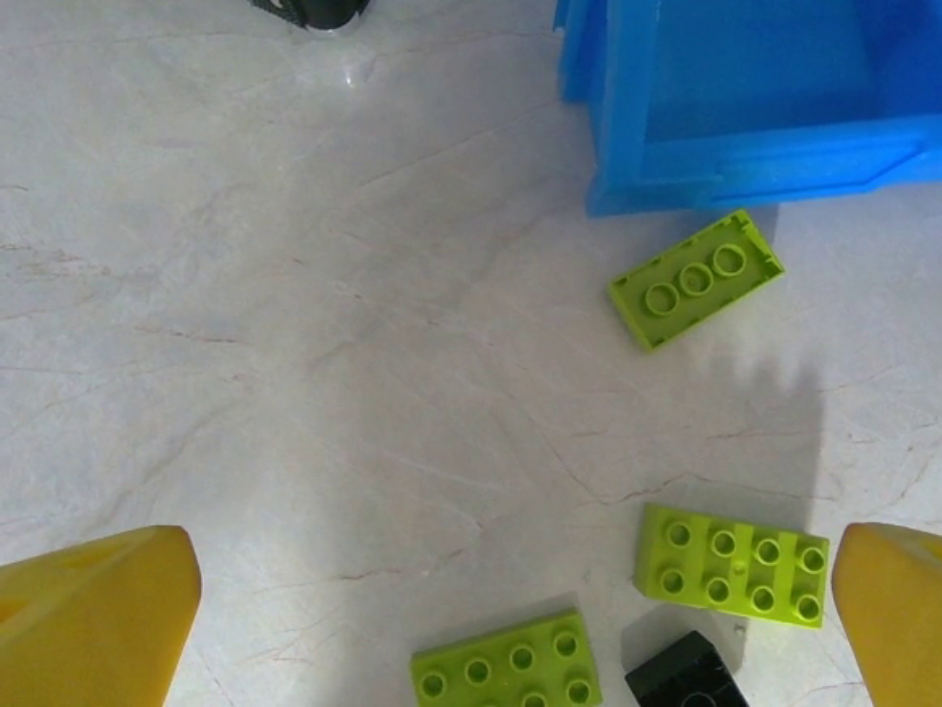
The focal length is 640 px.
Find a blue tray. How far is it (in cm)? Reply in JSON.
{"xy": [748, 65], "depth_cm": 27.7}
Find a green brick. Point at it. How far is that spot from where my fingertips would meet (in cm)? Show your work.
Where the fingertips would meet: pixel (514, 560), depth ≈ 9.3 cm
Green brick: pixel (725, 261), depth ≈ 25.5 cm
Forward = object depth − fingertip depth = 25.5 − 9.3 = 16.2 cm
Right of the fingertips ≈ 8.6 cm
Down from the fingertips ≈ -5.8 cm
Total distance = √(forward² + right² + down²) = √(16.2² + 8.6² + (-5.8)²) = 19.2 cm
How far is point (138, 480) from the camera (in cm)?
23.9
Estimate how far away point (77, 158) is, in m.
0.26
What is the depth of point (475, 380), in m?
0.25
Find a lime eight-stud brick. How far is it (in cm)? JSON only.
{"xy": [527, 665], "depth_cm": 22.2}
